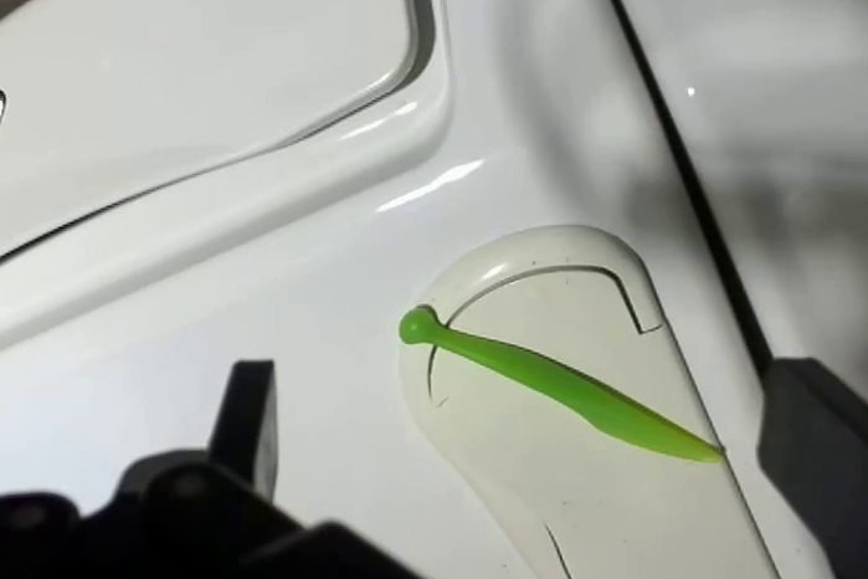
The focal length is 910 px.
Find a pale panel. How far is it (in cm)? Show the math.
Pixel: (646, 536)
Edges: (472, 490), (698, 393)
Span in the image = √((698 - 472)² + (490 - 393)²) = 246 px
Physical span ≈ 12.7 cm
Distance from the camera = focal length · physical span / span in the image = 910 · 12.7 / 246 = 47.0 cm
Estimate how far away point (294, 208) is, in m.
0.439
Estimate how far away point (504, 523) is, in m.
0.500
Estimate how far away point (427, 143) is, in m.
0.413
